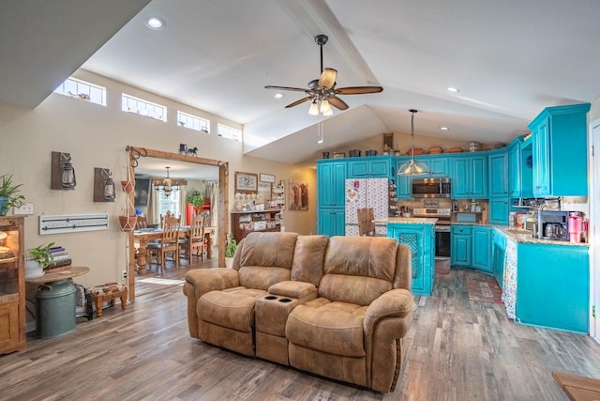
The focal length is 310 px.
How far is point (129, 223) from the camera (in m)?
4.121
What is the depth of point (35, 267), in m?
3.109
